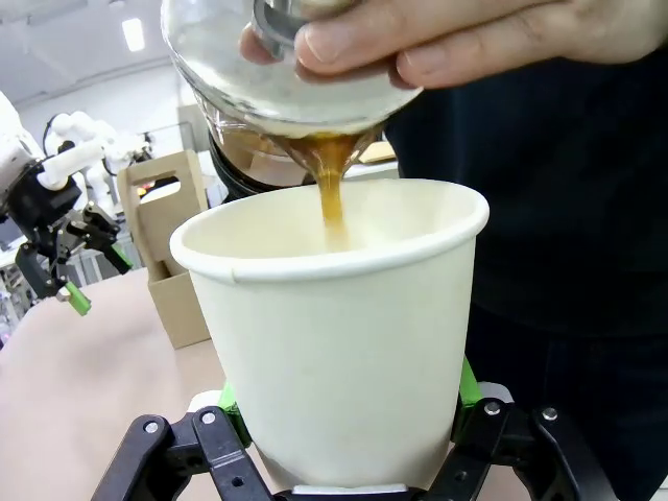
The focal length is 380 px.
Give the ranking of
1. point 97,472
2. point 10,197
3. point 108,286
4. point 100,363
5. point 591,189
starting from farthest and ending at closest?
point 108,286
point 100,363
point 10,197
point 97,472
point 591,189

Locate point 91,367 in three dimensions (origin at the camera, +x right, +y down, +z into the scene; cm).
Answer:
(-31.8, 14.2, 41.2)

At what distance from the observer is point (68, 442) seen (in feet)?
0.93

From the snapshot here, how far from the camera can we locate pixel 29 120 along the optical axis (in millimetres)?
4355

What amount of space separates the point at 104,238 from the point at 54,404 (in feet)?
0.72

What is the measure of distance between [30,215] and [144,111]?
6067 mm

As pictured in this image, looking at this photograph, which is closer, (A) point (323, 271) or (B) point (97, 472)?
(A) point (323, 271)

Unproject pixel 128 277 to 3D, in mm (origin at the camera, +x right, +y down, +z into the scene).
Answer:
(-432, 37, 721)

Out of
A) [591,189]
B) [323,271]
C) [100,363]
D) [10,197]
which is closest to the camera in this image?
[323,271]

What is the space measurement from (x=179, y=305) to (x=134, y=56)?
18.353 feet

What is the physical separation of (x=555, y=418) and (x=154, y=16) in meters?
4.34

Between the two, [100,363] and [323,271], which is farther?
[100,363]

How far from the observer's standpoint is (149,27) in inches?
132.57

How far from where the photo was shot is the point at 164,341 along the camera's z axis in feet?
1.50

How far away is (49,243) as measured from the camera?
33.9 centimetres

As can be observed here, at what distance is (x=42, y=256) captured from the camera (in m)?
0.34

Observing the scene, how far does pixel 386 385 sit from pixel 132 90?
6528mm

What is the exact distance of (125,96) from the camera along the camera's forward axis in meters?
5.04

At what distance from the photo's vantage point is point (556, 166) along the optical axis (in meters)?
0.21

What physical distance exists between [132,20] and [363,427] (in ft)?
14.01

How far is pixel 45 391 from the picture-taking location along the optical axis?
363 millimetres

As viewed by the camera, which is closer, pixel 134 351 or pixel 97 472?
pixel 97 472

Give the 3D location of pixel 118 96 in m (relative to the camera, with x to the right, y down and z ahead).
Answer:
(-3.434, -2.596, 4.982)
